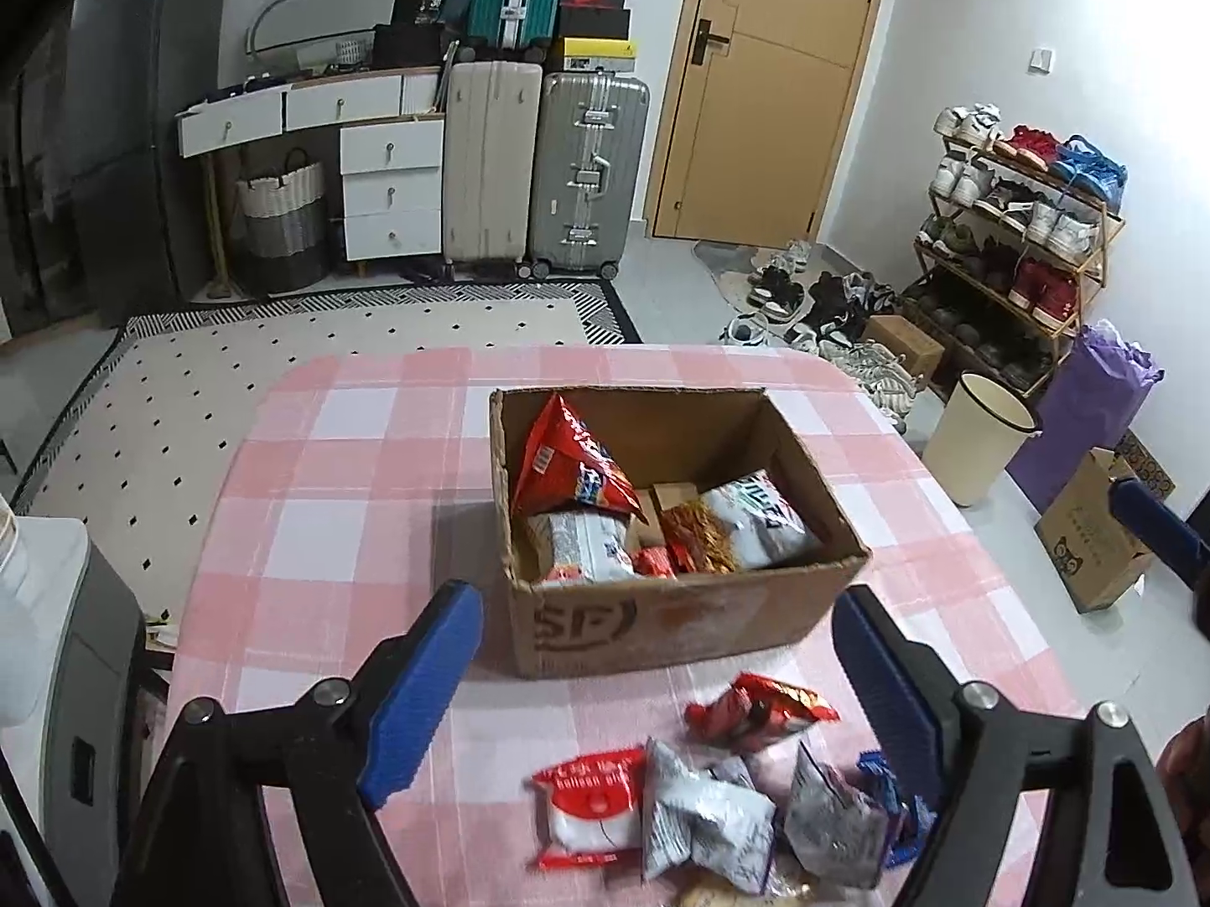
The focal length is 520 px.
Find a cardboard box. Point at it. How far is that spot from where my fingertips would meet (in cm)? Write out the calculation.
Where the fingertips would meet: pixel (655, 584), depth ≈ 13.1 cm
Cardboard box: pixel (705, 438), depth ≈ 39.7 cm
Ahead = object depth − fingertip depth = 39.7 − 13.1 = 26.6 cm
Right of the fingertips ≈ 3.8 cm
Down from the fingertips ≈ -4.3 cm
Straight-line distance = √(ahead² + right² + down²) = √(26.6² + 3.8² + (-4.3)²) = 27.2 cm
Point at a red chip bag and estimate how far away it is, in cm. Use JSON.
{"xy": [566, 464], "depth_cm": 32.8}
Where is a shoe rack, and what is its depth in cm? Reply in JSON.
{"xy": [1064, 332], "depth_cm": 118.7}
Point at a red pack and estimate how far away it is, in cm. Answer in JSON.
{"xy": [594, 794], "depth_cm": 22.4}
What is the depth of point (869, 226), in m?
2.226
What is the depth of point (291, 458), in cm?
38.0
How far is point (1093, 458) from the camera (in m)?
0.995
